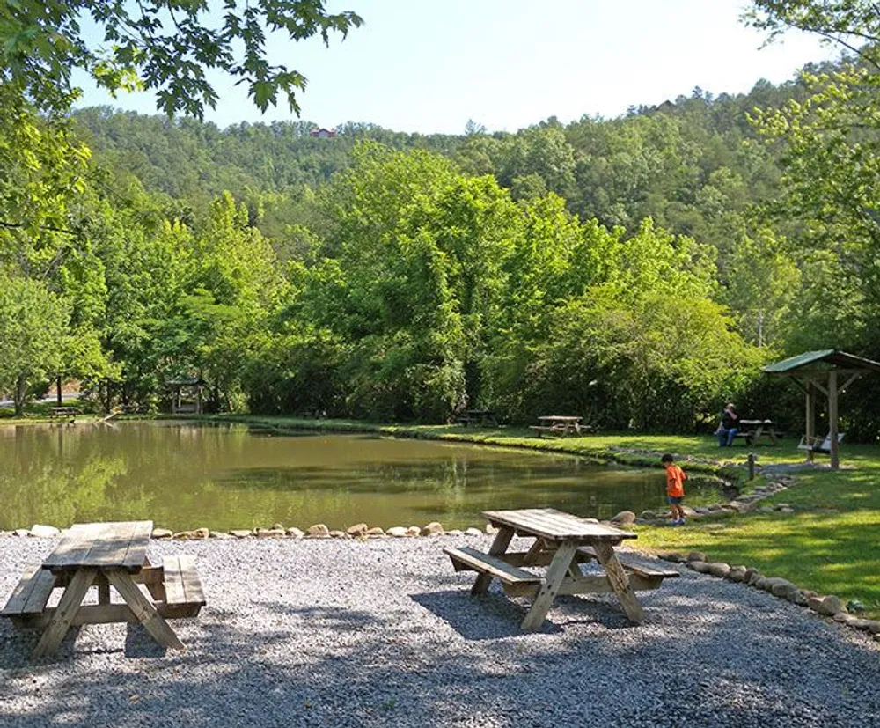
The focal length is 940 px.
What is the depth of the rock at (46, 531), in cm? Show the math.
Edge pixels: (29, 530), (59, 532)
Real size ≈ 37.6 cm
Size in pixels = √((59 − 29)² + (532 − 530)²) = 30 px
Depth = focal length × real size / size in pixels = 940 × 37.6 / 30 = 1178.1 cm
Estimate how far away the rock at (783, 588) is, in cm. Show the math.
Edge pixels: (769, 590), (798, 590)
Real size ≈ 22.6 cm
Size in pixels = 798 − 769 = 29 px
Depth = focal length × real size / size in pixels = 940 × 22.6 / 29 = 732.6 cm
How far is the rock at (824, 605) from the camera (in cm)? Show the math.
Edge pixels: (809, 608), (843, 604)
Real size ≈ 25.3 cm
Size in pixels = √((843 − 809)² + (608 − 604)²) = 34 px
Depth = focal length × real size / size in pixels = 940 × 25.3 / 34 = 699.5 cm
